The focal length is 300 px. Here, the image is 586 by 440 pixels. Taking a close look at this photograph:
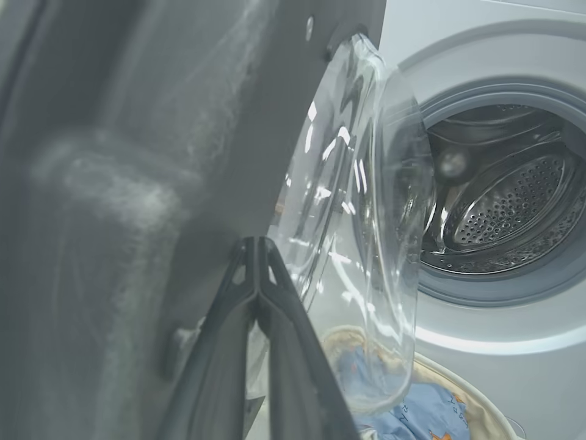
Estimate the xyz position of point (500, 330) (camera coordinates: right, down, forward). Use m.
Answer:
(0.340, 0.182, 0.526)

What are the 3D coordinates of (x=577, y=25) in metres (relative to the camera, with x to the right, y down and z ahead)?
(0.320, -0.218, 0.343)

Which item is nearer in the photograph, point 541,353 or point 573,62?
point 573,62

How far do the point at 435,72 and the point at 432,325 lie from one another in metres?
0.42

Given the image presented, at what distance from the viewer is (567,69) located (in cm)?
37.2

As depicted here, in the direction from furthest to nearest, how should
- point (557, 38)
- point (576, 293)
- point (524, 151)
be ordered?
point (524, 151) > point (576, 293) > point (557, 38)

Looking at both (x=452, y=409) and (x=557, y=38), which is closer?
(x=557, y=38)

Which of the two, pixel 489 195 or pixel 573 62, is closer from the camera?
pixel 573 62

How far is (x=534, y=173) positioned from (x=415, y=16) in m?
0.54

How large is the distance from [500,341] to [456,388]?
108 millimetres

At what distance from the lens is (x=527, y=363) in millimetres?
509

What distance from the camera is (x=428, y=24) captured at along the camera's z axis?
38.6cm

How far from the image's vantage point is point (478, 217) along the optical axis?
2.634 feet

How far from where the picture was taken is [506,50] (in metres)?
0.38

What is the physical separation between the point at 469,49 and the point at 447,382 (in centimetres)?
51.5

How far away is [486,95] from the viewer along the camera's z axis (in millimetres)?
408

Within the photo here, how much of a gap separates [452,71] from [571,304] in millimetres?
386

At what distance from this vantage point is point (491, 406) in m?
0.49

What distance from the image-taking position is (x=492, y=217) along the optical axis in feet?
2.60

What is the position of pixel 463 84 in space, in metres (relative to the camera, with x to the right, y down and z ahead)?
(0.225, -0.179, 0.412)

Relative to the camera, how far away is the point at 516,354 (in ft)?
1.67

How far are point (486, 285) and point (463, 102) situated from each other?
29.9 centimetres

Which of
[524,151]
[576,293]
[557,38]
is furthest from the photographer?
[524,151]
